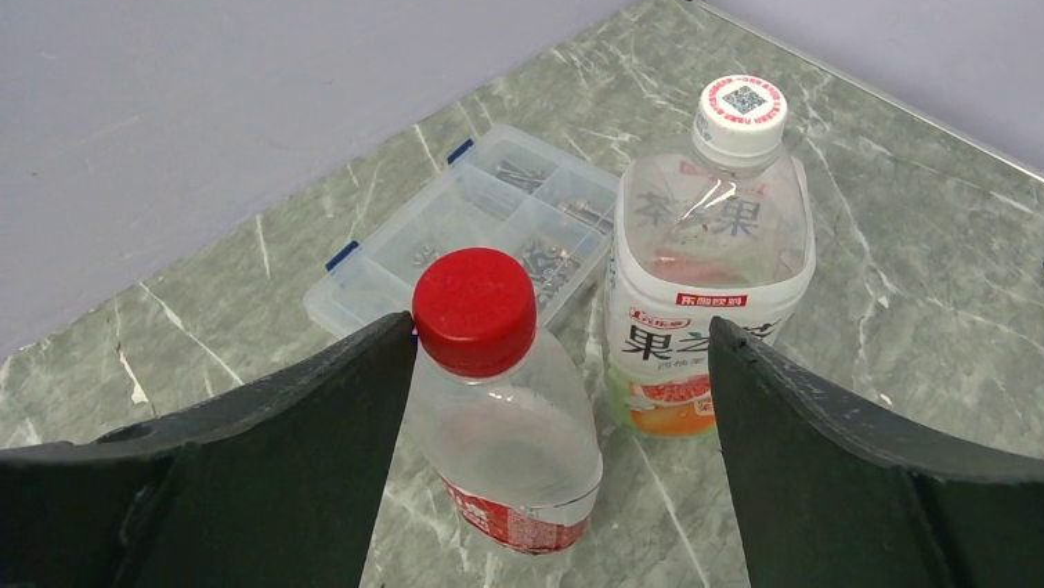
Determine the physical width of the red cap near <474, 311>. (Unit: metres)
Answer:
0.030m
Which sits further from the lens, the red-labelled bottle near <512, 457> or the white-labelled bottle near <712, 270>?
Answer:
the white-labelled bottle
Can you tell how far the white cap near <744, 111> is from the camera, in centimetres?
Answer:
19.6cm
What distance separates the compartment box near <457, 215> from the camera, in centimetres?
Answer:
42.1cm
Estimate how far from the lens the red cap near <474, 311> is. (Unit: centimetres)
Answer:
14.6cm
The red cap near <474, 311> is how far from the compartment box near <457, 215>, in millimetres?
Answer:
286mm
